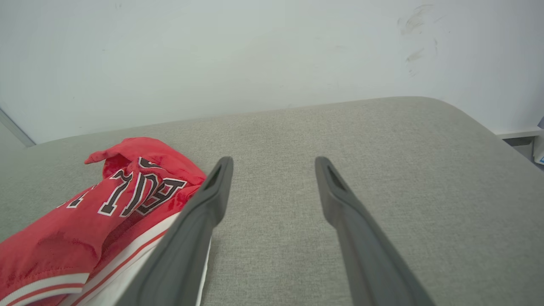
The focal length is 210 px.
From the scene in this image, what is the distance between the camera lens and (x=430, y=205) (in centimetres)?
22.9

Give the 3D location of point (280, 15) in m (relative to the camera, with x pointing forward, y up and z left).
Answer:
(0.514, 0.338, -0.025)

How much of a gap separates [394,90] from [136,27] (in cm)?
75.0

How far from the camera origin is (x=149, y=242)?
0.221 m

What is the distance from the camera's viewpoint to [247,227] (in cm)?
23.5

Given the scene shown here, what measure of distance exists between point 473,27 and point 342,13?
13.75 inches

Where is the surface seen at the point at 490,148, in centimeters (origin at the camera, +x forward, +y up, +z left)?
(29.3, 0.3, -32.7)

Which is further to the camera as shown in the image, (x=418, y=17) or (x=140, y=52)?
(x=140, y=52)

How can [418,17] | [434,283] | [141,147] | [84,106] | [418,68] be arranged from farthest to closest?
[84,106]
[418,68]
[418,17]
[141,147]
[434,283]

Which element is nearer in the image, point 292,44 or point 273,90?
point 292,44

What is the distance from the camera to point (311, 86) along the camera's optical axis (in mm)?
622

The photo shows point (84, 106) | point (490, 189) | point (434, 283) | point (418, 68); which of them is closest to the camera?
point (434, 283)

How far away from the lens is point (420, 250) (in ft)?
0.640

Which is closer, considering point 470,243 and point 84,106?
point 470,243

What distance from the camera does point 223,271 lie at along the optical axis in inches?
8.00

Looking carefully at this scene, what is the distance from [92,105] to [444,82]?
1.126 metres

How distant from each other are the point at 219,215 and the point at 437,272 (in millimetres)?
214

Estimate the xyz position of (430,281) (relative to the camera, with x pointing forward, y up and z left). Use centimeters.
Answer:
(17.6, -11.7, -14.2)

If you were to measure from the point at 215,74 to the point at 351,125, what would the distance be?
0.428 metres

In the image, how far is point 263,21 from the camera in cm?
52.4

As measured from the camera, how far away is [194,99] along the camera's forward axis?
0.660 metres

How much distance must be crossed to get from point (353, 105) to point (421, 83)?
332mm

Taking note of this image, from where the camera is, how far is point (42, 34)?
0.554 metres
